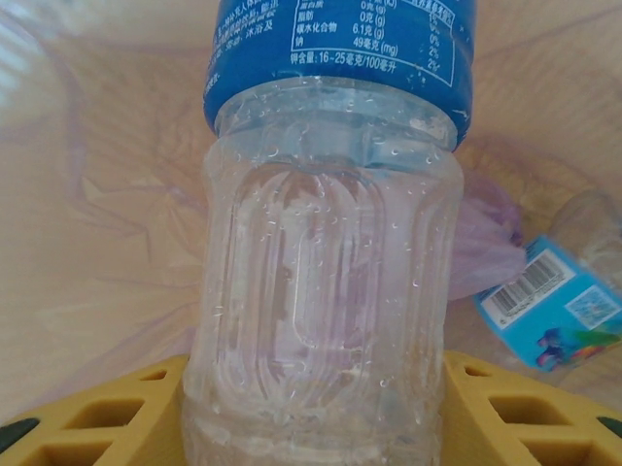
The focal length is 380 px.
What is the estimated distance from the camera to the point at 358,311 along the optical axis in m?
0.071

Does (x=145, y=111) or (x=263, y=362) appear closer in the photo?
(x=263, y=362)

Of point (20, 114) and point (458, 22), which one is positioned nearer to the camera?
point (458, 22)

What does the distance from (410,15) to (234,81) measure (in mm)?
37

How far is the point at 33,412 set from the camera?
67mm

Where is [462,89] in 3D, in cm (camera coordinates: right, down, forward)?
(3.3, -3.1, 8.2)

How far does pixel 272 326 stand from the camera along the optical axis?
70 millimetres

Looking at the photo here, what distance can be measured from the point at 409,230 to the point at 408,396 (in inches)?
1.24

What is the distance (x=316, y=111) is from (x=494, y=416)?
61mm

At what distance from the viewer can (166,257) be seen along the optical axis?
297mm

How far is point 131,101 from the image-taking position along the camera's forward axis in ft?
1.003

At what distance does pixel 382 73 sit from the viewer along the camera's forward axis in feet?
0.233

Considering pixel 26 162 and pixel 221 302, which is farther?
pixel 26 162

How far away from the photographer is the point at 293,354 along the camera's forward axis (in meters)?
0.069

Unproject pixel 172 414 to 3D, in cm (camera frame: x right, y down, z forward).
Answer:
(-2.6, 3.5, 7.3)

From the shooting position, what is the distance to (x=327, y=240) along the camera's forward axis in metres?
0.070

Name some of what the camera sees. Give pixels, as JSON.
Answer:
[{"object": "blue-labelled clear bottle", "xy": [326, 262]}, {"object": "pink liner", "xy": [97, 194]}]
